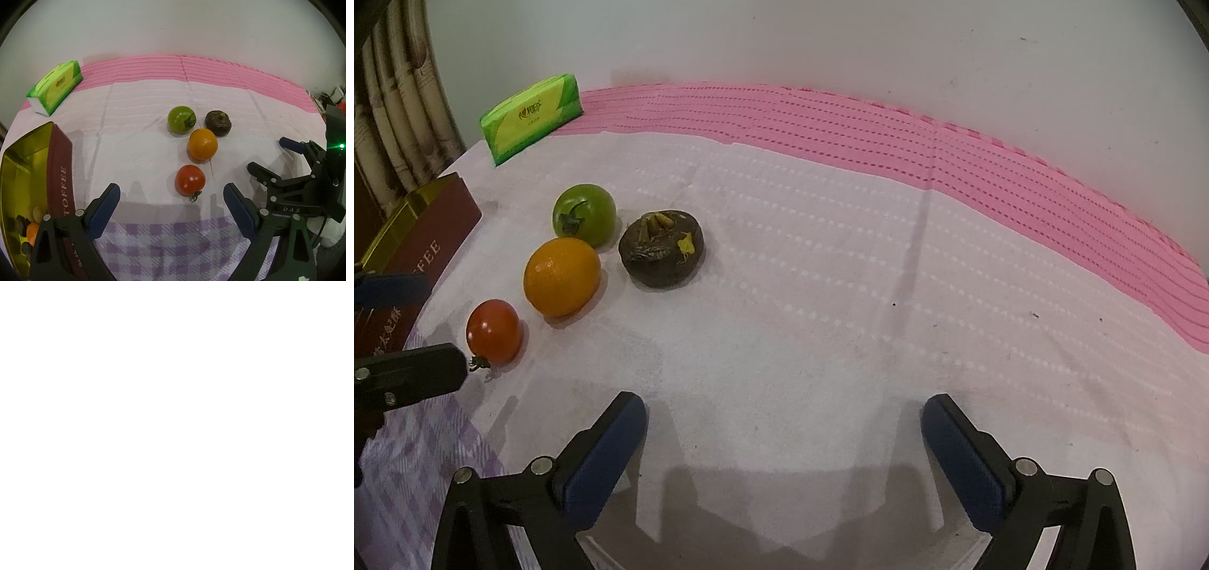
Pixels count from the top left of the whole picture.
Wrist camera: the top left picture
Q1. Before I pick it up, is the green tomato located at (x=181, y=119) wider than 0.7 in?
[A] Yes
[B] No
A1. A

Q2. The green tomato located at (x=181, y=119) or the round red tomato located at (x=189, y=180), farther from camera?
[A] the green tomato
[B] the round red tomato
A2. A

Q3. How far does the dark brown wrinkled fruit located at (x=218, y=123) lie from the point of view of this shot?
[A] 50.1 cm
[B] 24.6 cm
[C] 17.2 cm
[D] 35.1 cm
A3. C

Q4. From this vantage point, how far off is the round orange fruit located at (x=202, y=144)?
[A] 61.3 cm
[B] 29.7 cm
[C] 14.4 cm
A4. C

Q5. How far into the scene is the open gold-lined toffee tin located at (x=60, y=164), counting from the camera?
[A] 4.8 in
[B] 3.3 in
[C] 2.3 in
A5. A

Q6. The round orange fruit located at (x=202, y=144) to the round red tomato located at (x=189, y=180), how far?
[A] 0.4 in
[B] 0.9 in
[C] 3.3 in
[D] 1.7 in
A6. D

